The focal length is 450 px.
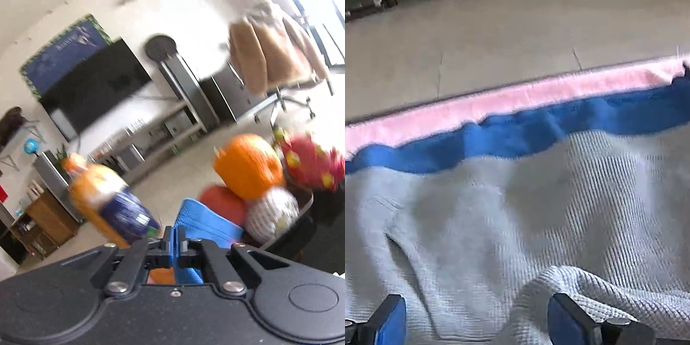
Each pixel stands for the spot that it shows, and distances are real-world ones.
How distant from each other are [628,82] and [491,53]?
1.061 meters

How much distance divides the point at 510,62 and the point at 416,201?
1101 millimetres

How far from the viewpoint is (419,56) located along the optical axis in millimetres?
1592

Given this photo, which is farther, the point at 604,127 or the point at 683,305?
the point at 604,127

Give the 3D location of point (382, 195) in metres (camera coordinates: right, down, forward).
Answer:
(-0.122, 0.021, 0.391)

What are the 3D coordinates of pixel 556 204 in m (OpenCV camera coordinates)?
(0.031, 0.025, 0.357)

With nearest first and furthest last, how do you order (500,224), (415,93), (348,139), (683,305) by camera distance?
(683,305)
(500,224)
(348,139)
(415,93)

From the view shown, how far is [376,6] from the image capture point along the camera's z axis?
6.837 ft

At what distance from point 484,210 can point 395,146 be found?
16.6 centimetres

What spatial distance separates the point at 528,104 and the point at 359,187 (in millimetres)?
208

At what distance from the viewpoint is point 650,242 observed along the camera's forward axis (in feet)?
1.045

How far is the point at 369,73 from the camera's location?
1565 mm

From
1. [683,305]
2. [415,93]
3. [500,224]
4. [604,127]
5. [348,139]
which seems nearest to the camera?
[683,305]

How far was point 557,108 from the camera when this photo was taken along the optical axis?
1.567 feet

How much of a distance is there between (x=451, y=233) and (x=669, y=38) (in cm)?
130.0

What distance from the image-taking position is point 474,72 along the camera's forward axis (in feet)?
4.622

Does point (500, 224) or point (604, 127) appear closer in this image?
point (500, 224)

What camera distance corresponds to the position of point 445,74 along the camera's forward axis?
143.3 centimetres

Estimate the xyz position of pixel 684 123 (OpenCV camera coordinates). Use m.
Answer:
(0.163, -0.048, 0.412)

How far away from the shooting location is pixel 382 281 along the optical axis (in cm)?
32.1

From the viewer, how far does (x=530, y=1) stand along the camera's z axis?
1.831 m

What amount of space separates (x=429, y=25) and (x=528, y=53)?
608mm

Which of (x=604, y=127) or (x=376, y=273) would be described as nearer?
(x=376, y=273)
